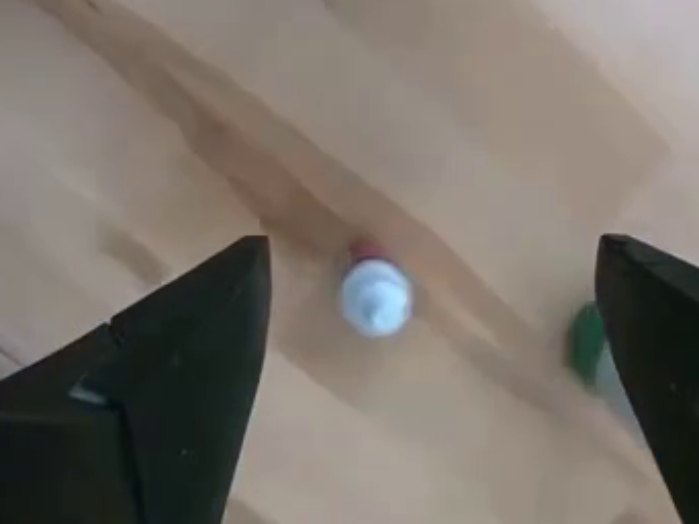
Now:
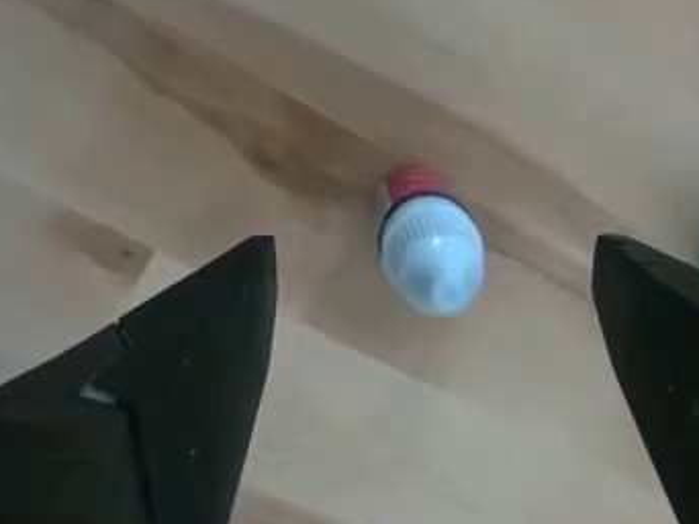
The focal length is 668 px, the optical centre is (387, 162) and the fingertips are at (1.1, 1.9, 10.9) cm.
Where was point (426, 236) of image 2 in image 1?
[375, 280]
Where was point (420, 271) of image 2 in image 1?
[368, 301]
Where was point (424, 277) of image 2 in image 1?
[370, 305]
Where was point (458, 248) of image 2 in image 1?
[396, 292]
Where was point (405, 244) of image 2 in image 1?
[363, 285]
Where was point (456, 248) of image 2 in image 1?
[394, 292]
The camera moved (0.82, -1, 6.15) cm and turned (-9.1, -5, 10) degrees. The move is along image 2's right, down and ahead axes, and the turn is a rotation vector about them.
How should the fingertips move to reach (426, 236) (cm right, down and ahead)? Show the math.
In image 1: (375, 280)
Lens distortion: small
Corrected for the turn = (375, 280) rotated by (9.1, 5, -10) degrees = (444, 169)
Shift in y = 169 - 236 = -67 px
Pixels from centre = 169 - 162 = 7 px
Depth = (focal length * move down - pixels from centre * move ahead) / shift = (668 * (-1) - 7 * 6.15) / (-67) = (-668 - 43.05) / (-67) = -711.05 / (-67) = 10.6 cm
Right of the camera = (x - centre x) * depth / focal length = (426 - 387) * 10.6 / 668 = 0.6 cm
Down from the camera = (y - centre y) * depth / focal length = (236 - 162) * 10.6 / 668 = 1.2 cm
From the fingertips = (right, down, depth) - fingertips = (0.6, 1.2, 10.6) - (1.1, 1.9, 10.9) = (-0.5, -0.7, -0.3) cm
Between the fingers? yes
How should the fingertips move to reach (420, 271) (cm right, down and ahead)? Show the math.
In image 1: (368, 301)
Lens distortion: small
Corrected for the turn = (368, 301) rotated by (9.1, 5, -10) degrees = (441, 190)
Shift in y = 190 - 271 = -81 px
Pixels from centre = 190 - 162 = 28 px
Depth = (focal length * move down - pixels from centre * move ahead) / shift = (668 * (-1) - 28 * 6.15) / (-81) = (-668 - 172.2) / (-81) = -840.2 / (-81) = 10.4 cm
Right of the camera = (x - centre x) * depth / focal length = (420 - 387) * 10.4 / 668 = 0.5 cm
Down from the camera = (y - centre y) * depth / focal length = (271 - 162) * 10.4 / 668 = 1.7 cm
From the fingertips = (right, down, depth) - fingertips = (0.5, 1.7, 10.4) - (1.1, 1.9, 10.9) = (-0.6, -0.2, -0.5) cm
Between the fingers? yes
